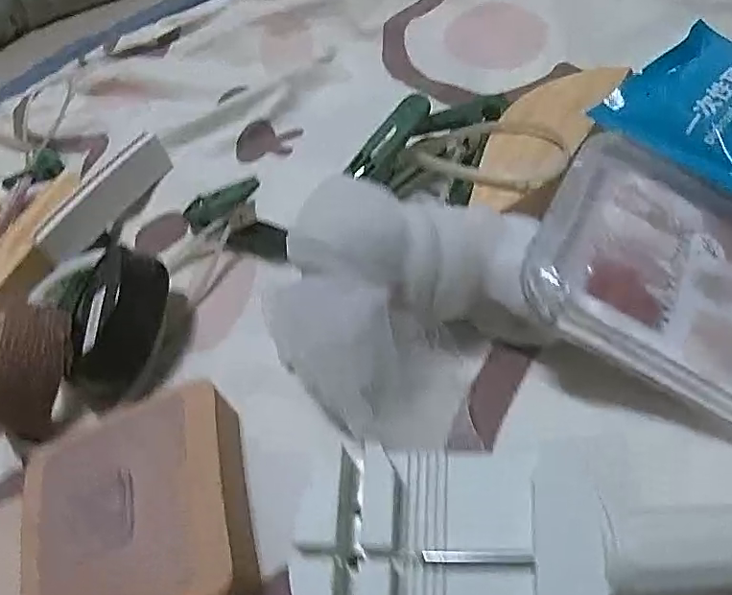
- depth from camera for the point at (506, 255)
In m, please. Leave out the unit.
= 0.137
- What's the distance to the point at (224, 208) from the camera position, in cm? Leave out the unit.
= 19.0
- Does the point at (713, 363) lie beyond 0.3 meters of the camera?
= No.
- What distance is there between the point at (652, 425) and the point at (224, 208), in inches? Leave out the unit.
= 5.7
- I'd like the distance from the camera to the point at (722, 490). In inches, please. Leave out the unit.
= 4.3
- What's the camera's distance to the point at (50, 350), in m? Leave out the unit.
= 0.172
